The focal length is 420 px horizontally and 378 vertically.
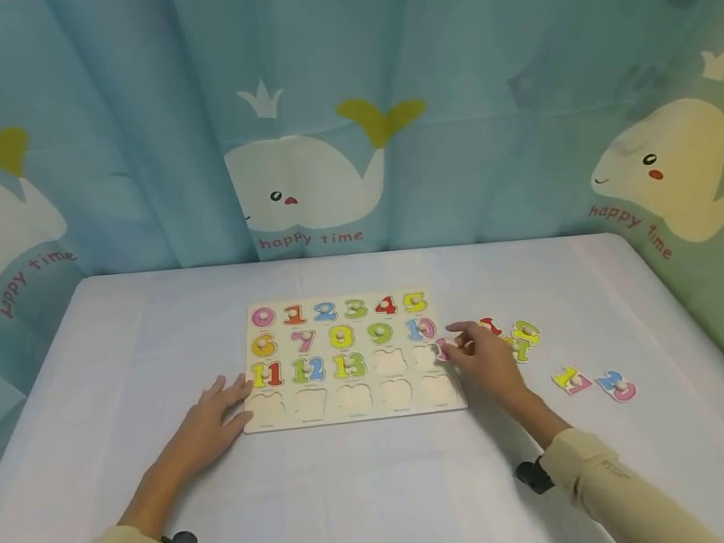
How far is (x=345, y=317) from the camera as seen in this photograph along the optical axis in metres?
0.667

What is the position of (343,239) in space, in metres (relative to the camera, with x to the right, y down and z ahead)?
(-0.032, -0.062, 0.733)

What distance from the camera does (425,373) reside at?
1.992 feet

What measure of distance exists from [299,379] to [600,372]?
0.416m

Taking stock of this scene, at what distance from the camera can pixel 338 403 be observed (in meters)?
0.573

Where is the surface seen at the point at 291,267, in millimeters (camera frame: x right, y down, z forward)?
(-126, -9, 744)

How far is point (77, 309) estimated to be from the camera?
661mm

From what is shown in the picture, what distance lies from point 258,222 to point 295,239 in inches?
3.19

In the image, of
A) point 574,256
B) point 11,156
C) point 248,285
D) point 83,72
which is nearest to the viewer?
point 83,72

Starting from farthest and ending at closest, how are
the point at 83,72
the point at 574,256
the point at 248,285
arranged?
the point at 574,256 > the point at 248,285 > the point at 83,72

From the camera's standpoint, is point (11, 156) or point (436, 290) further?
point (436, 290)

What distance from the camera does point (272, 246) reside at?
0.711 metres

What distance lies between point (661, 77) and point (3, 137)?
854 millimetres

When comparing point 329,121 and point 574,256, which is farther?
point 574,256

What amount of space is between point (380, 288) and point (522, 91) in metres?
0.377

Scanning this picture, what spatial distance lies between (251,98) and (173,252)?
0.353m

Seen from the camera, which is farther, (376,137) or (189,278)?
(189,278)

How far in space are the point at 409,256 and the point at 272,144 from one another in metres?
0.348

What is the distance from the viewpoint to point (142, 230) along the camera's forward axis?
25.59 inches

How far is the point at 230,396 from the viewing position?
538mm

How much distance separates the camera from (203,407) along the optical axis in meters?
0.508

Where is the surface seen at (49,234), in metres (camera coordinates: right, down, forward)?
(-0.481, -0.062, 0.620)

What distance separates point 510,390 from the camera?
1.661ft
